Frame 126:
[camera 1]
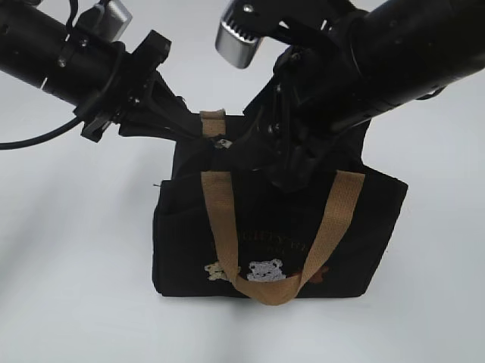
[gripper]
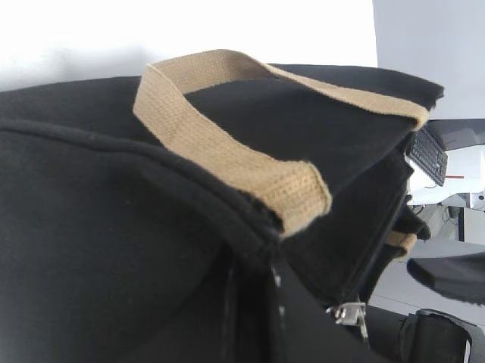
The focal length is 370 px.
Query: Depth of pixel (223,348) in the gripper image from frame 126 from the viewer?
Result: About 2.5 inches from the camera.
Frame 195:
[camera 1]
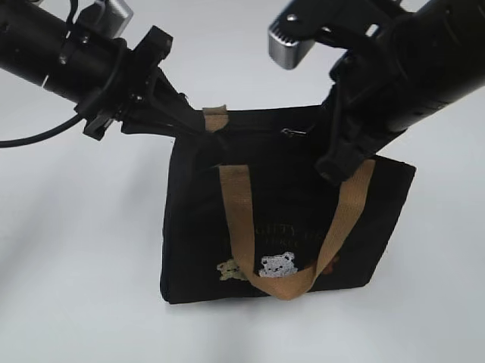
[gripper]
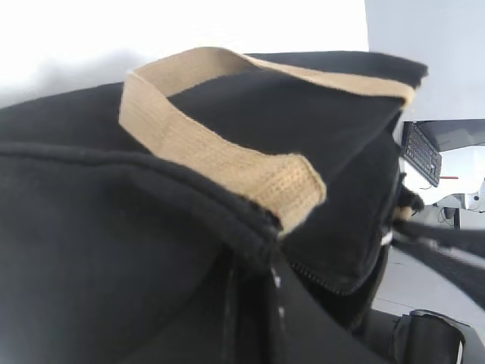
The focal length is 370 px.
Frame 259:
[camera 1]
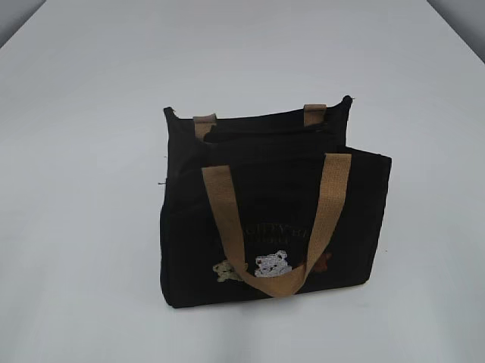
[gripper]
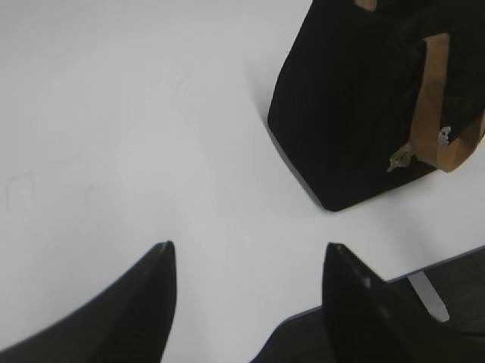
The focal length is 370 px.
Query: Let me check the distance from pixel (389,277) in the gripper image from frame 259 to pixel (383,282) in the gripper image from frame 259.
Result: Best guess: 10.2 inches.
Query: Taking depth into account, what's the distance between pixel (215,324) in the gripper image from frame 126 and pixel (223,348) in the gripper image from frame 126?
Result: roughly 0.3 inches
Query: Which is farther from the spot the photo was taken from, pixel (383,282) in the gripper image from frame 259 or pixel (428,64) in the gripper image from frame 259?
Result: It would be pixel (428,64) in the gripper image from frame 259.
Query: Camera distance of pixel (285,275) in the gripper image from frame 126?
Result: It's roughly 3.3 inches from the lens.
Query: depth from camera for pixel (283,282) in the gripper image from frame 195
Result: Looks like 3.2 inches.
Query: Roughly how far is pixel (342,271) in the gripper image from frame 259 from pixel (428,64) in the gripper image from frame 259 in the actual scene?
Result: 8.9 inches
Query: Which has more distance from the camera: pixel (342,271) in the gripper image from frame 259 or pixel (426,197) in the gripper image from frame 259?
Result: Pixel (426,197) in the gripper image from frame 259 is further away.
